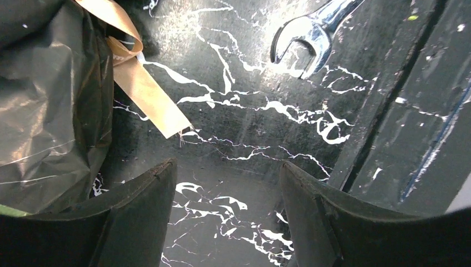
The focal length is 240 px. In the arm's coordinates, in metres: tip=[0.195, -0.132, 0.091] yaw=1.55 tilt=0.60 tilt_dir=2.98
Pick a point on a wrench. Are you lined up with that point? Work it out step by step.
Wrench: pixel (311, 29)
Spot straight below the gripper: (220, 132)
Offset right in the picture ≈ 0.074 m
Offset up in the picture ≈ 0.088 m
Picture right, in the arm's axes = (cos(yaw), sin(yaw)) = (cos(1.55), sin(1.55)) = (0.021, 1.000)
Picture up, in the arm's axes = (-sin(yaw), cos(yaw)) = (-1.000, 0.021)
Move = offset right × picture right + offset up × picture up = 0.074 × (0.021, 1.000) + 0.088 × (-1.000, 0.021) = (-0.086, 0.076) m
Goal = tip + move = (0.195, -0.132) + (-0.086, 0.076) = (0.109, -0.056) m
Length of the move = √((-0.086)² + 0.076²) = 0.115 m
Lined up (within 0.02 m)? 0.115 ≥ 0.02, so no
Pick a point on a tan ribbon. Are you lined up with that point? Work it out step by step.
Tan ribbon: pixel (134, 80)
Spot straight below the gripper: (220, 132)
Offset right in the picture ≈ -0.071 m
Offset up in the picture ≈ 0.047 m
Picture right, in the arm's axes = (cos(yaw), sin(yaw)) = (cos(1.55), sin(1.55)) = (0.021, 1.000)
Picture up, in the arm's axes = (-sin(yaw), cos(yaw)) = (-1.000, 0.021)
Move = offset right × picture right + offset up × picture up = -0.071 × (0.021, 1.000) + 0.047 × (-1.000, 0.021) = (-0.048, -0.070) m
Goal = tip + move = (0.195, -0.132) + (-0.048, -0.070) = (0.147, -0.202) m
Length of the move = √((-0.048)² + (-0.070)²) = 0.085 m
Lined up (within 0.02 m)? 0.085 ≥ 0.02, so no
